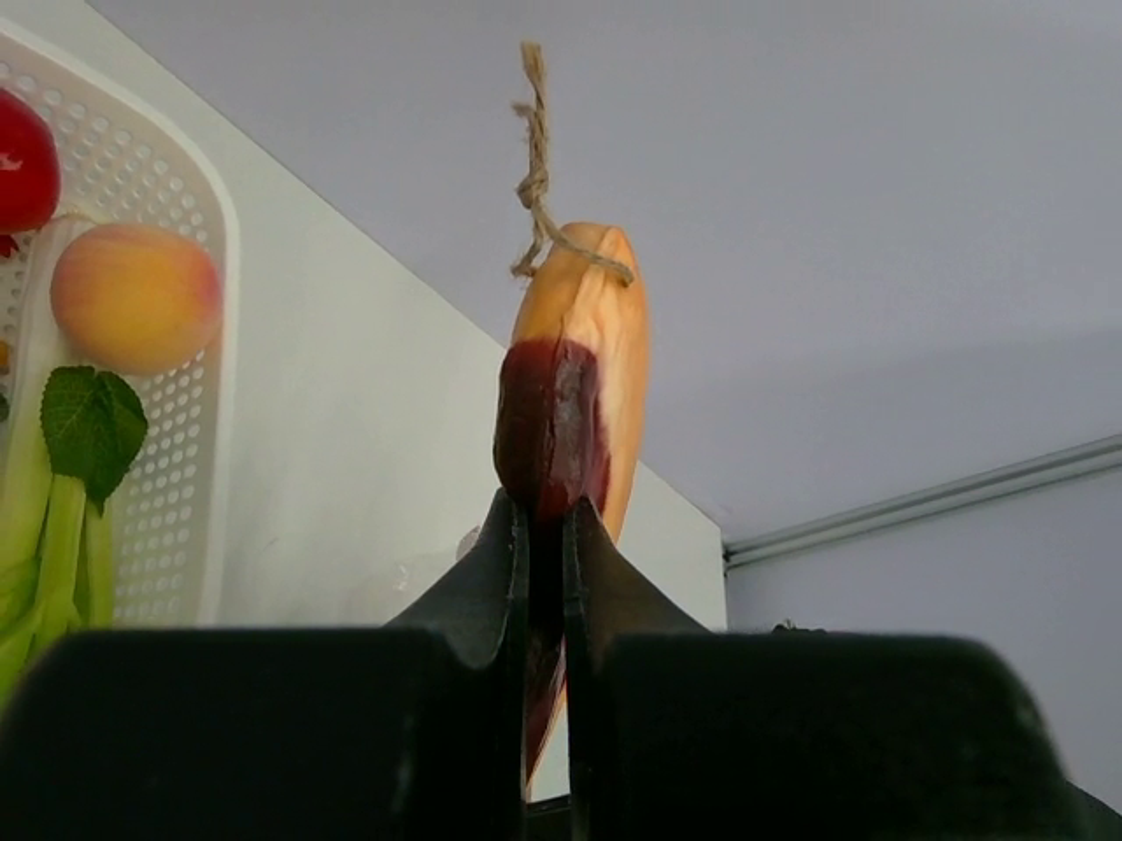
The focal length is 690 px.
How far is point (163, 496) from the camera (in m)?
0.357
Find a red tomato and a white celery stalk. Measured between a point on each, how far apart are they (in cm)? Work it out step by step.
Red tomato: at (28, 162), depth ≈ 33.9 cm
White celery stalk: at (41, 349), depth ≈ 34.0 cm
Gap in the image plane ≈ 9.4 cm
Depth gap = 34.0 - 33.9 = 0.1 cm
Distance = sqrt(gap in the image plane^2 + depth gap^2) = sqrt(9.4^2 + 0.1^2) = 9.4 cm
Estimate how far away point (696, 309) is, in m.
0.668
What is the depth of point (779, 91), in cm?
49.2
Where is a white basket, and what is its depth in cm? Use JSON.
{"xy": [130, 167], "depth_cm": 39.5}
